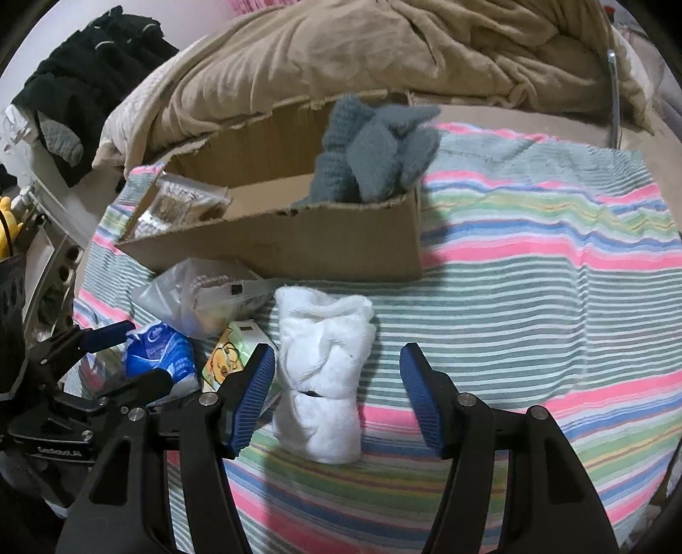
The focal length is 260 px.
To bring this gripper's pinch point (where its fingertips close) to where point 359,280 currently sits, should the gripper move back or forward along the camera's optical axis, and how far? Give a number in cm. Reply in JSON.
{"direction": "forward", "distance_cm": 2.3}

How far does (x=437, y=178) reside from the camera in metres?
0.185

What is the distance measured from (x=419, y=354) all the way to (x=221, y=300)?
0.105m

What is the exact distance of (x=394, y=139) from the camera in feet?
0.326

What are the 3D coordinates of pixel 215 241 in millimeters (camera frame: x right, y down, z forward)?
(-69, -21, 136)

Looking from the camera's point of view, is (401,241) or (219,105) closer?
(401,241)

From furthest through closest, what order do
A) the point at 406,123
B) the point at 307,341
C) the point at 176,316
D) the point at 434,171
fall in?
the point at 434,171, the point at 176,316, the point at 307,341, the point at 406,123

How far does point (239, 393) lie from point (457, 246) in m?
0.136

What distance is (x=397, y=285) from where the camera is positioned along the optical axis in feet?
0.480

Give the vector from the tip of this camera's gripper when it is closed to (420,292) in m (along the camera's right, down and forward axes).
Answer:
(0.045, -0.029, 0.012)

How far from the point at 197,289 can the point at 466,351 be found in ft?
0.487

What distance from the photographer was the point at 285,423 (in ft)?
0.387

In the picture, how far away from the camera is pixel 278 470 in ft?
0.397

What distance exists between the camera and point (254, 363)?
100 mm

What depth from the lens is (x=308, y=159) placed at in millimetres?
214

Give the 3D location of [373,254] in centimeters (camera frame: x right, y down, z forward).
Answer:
(1.7, -1.2, 12.6)

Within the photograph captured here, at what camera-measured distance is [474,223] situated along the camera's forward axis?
0.477 feet

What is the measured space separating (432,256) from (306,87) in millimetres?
384

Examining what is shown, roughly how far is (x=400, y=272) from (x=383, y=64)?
34.6 cm

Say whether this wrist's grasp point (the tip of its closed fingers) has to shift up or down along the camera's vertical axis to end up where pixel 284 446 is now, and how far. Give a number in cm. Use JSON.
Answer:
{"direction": "down", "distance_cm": 5.5}

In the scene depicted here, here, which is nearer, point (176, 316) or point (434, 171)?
point (176, 316)

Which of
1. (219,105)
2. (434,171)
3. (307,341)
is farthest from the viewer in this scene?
(219,105)

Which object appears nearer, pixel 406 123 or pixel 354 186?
pixel 406 123

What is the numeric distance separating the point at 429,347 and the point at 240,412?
98mm

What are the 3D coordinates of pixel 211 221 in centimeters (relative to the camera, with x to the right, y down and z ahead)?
(-6.4, -2.9, 12.0)

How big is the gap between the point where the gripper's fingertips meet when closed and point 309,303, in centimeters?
2.9

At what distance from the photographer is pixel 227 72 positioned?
35.1 cm
